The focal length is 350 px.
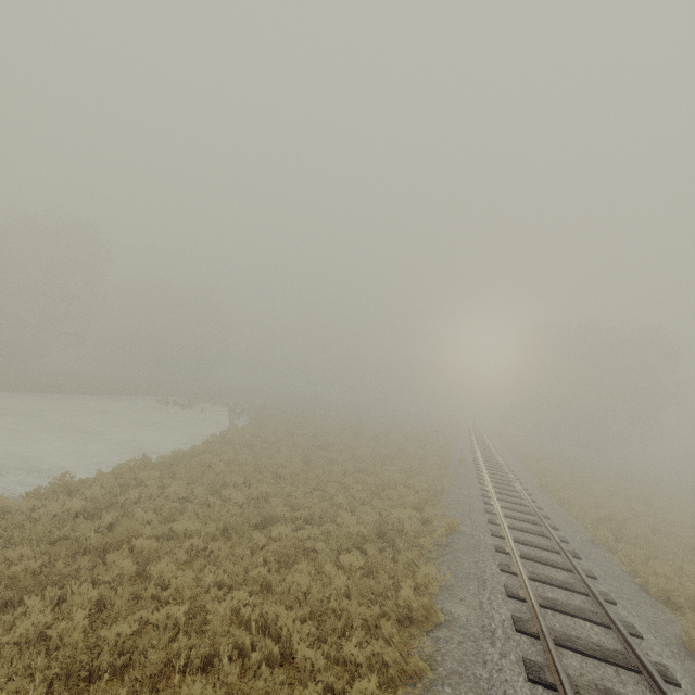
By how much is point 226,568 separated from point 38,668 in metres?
3.34

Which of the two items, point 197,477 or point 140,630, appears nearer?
point 140,630

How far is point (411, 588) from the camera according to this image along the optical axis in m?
7.98

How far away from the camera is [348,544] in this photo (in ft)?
31.8

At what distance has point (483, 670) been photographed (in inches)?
222

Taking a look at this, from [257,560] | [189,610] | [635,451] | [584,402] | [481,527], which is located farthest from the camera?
[635,451]

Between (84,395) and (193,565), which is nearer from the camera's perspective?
(193,565)

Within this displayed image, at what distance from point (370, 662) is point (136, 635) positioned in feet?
13.1

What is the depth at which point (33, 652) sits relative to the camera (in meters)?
5.14

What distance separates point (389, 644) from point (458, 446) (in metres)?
28.4

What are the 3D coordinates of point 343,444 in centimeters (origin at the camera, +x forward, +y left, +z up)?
(2422, 26, -677)

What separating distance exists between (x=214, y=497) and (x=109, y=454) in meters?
8.73

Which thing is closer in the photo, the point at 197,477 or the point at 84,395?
the point at 197,477

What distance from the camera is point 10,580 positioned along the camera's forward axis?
613cm

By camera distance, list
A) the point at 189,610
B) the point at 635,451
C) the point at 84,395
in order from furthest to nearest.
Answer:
the point at 635,451 → the point at 84,395 → the point at 189,610

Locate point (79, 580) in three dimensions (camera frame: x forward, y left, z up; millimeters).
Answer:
(6609, 5091, -4430)

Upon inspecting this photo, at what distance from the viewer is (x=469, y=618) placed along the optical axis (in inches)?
273
